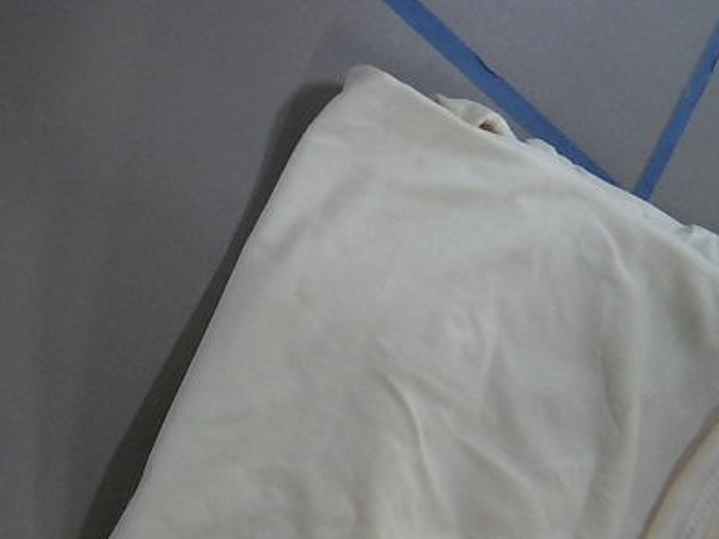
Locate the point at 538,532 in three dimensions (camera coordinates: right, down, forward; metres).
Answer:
(0.073, 0.109, 0.366)

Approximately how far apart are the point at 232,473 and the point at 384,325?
0.08 m

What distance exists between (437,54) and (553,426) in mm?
159

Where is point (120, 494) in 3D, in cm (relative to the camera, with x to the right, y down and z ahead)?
(-8.0, 7.5, 28.4)

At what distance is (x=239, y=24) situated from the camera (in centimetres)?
29.0

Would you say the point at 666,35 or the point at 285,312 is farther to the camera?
the point at 666,35

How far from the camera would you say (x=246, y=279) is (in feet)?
0.98

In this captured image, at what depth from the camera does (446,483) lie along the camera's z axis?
1.130 ft

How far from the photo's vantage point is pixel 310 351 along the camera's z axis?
311mm

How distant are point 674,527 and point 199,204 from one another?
0.856 ft

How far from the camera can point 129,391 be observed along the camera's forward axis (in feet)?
0.93

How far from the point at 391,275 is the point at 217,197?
0.240 ft

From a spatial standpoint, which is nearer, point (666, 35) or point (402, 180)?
point (402, 180)

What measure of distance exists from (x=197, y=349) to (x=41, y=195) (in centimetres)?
7.4

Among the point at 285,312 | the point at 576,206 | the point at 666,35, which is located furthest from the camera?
the point at 666,35

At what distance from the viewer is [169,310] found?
0.29 metres

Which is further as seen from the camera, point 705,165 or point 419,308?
point 705,165

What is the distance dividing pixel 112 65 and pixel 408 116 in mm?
103

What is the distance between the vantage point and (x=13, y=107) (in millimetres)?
260

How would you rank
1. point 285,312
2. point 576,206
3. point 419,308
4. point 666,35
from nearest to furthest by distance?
point 285,312, point 419,308, point 576,206, point 666,35

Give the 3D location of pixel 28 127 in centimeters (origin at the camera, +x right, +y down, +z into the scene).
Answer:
(-10.5, -4.5, 26.2)

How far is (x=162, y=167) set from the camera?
0.927 feet

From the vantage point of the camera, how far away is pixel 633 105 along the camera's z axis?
37.3 centimetres
